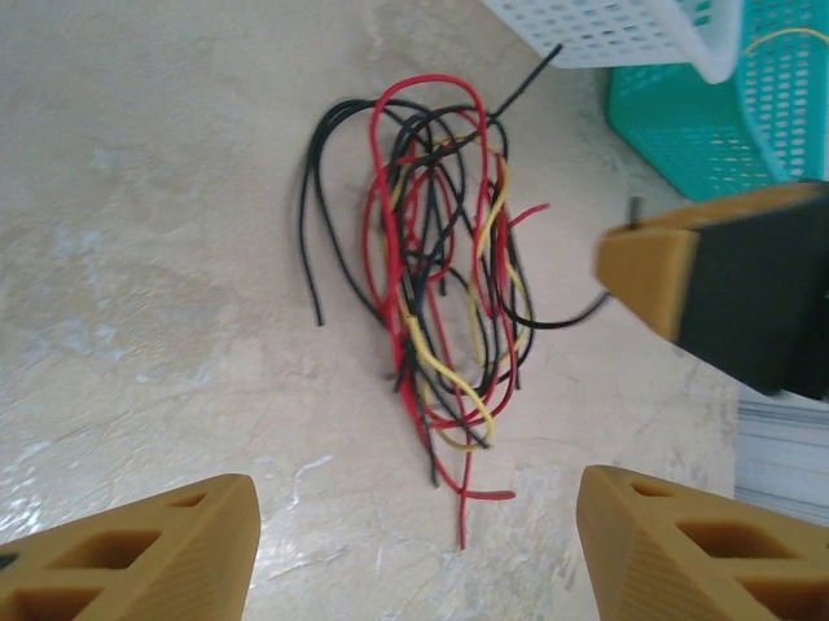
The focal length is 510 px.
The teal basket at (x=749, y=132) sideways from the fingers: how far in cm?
22.0 cm right
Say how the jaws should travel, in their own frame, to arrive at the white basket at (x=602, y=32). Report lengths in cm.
11.0 cm right, 8.8 cm up, 26.2 cm forward
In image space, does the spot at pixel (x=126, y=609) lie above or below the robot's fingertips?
below
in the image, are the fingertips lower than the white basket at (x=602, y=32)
yes
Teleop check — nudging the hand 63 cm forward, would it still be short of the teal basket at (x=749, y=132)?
no
